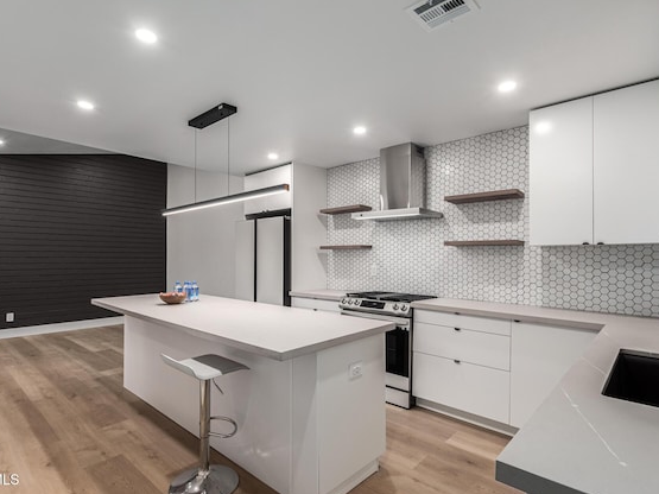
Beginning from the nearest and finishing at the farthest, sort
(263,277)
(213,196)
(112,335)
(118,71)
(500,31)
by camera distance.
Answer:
1. (500,31)
2. (118,71)
3. (263,277)
4. (112,335)
5. (213,196)

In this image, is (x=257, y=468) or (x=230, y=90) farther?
(x=230, y=90)

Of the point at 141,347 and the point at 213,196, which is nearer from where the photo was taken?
the point at 141,347

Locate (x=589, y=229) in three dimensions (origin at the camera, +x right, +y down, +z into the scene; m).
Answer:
(1.79, -0.12, 2.62)

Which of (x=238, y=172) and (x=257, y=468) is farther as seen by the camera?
(x=238, y=172)

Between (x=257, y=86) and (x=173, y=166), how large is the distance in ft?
18.8

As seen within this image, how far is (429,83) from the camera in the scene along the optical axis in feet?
8.44

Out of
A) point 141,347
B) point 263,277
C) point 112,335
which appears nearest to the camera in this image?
point 141,347

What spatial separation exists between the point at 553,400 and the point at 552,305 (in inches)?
93.2

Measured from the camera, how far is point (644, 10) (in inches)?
70.6

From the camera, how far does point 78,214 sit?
6.38m

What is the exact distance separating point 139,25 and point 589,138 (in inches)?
115

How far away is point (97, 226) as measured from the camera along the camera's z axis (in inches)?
259

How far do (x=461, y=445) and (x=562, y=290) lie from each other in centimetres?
149

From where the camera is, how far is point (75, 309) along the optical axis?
6.33 meters

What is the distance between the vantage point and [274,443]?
2077 millimetres

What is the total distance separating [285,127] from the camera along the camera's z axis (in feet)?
11.2

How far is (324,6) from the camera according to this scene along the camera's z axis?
178 centimetres

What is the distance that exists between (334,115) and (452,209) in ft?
5.02

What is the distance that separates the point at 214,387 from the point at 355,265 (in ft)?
8.25

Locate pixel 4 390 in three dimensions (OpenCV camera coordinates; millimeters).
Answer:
(-3189, 1400, 3471)

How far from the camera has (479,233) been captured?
3567 mm

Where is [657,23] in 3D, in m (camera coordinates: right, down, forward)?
(1.61, -1.10, 1.89)
